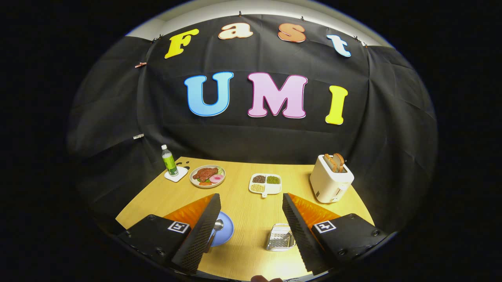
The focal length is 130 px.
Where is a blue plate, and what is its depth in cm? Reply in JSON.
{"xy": [226, 233], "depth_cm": 33.2}
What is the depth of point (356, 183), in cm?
79.4
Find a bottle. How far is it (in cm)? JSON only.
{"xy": [169, 159], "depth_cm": 60.6}
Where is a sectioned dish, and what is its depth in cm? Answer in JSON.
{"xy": [266, 184], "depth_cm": 60.0}
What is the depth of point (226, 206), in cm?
47.5
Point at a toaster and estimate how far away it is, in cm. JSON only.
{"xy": [330, 180], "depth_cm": 40.5}
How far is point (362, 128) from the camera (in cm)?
74.8
